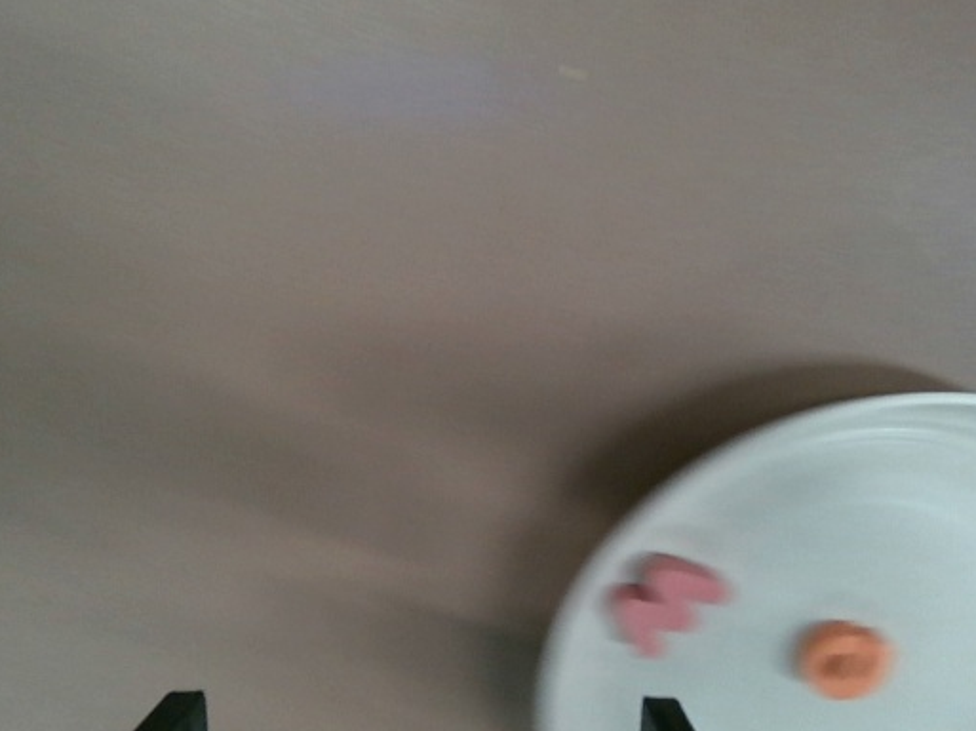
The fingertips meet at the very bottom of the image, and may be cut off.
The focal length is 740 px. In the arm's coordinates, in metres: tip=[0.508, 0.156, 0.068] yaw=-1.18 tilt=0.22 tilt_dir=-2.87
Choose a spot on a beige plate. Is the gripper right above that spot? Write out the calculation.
Beige plate: pixel (931, 518)
Where the gripper would land: (447, 556)
Offset right in the picture ~ 0.147 m
Offset up in the picture ~ 0.014 m
Picture right, in the arm's axes = (cos(yaw), sin(yaw)) = (cos(-1.18), sin(-1.18)) = (0.381, -0.925)
Picture up, in the arm's axes = (-sin(yaw), cos(yaw)) = (0.925, 0.381)
Move = offset right * picture right + offset up * picture up = 0.147 * (0.381, -0.925) + 0.014 * (0.925, 0.381) = (0.069, -0.131) m
Target = tip + move = (0.508, 0.156) + (0.069, -0.131) = (0.577, 0.025) m
Length of the move = sqrt(0.069**2 + (-0.131)**2) = 0.148 m
Lined up (within 0.02 m)? 0.148 >= 0.02, so no
